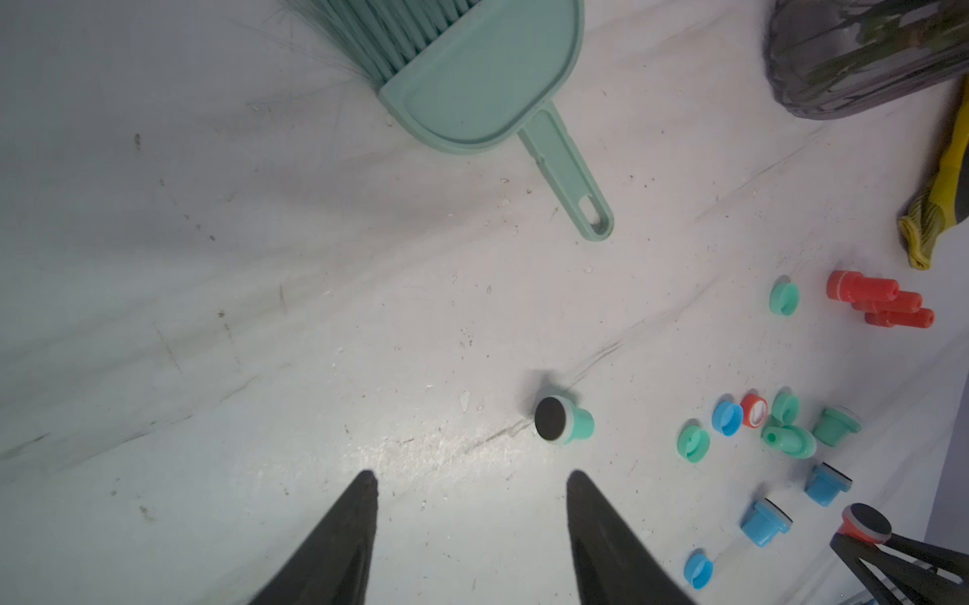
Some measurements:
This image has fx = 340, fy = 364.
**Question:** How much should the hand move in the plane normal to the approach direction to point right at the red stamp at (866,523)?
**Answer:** 12.5 inches right / 7.5 inches down

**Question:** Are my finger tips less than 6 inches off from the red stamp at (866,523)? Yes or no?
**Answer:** No

